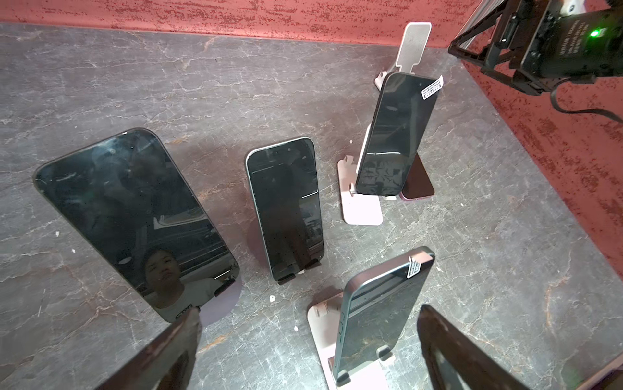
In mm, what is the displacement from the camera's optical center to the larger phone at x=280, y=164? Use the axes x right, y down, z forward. [-27, -25, 206]
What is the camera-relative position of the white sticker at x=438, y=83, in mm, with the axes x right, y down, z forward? [148, -118, 251]
